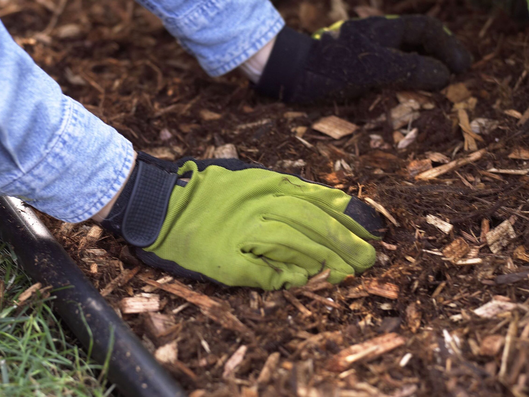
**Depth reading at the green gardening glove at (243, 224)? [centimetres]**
approximately 55.8 centimetres

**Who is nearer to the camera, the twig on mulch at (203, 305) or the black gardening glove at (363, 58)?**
the twig on mulch

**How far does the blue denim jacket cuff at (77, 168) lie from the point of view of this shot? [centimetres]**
approximately 53.3 centimetres

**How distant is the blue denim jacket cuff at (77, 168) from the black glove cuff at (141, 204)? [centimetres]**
approximately 6.2 centimetres

